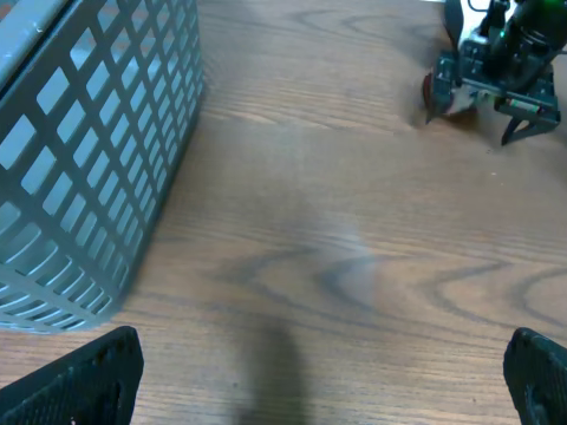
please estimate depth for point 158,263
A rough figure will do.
It's about 41 cm away.
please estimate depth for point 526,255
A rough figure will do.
It's about 42 cm away.
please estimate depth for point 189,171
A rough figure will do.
It's about 47 cm away.
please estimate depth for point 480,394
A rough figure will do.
It's about 35 cm away.
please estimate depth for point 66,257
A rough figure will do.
It's about 26 cm away.
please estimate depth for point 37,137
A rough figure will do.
It's about 20 cm away.
